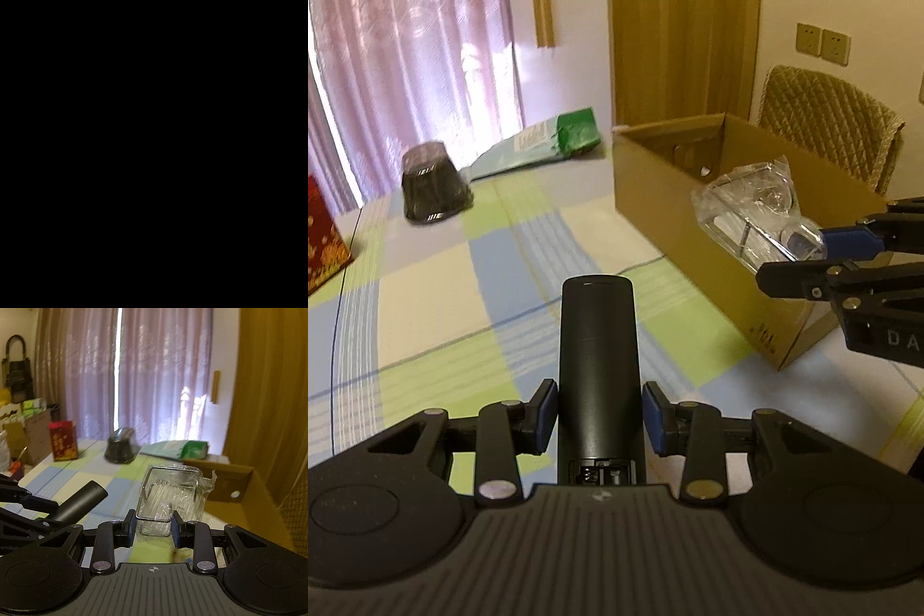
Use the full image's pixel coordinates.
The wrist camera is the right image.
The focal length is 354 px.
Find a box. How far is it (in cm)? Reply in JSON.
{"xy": [672, 209], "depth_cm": 37.8}
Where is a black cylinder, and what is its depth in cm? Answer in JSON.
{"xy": [598, 350], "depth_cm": 15.7}
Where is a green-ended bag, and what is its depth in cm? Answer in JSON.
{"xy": [539, 142], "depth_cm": 62.5}
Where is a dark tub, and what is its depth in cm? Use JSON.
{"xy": [435, 190], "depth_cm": 50.6}
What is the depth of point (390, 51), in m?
0.934
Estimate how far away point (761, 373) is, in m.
0.318
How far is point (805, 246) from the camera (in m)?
0.167
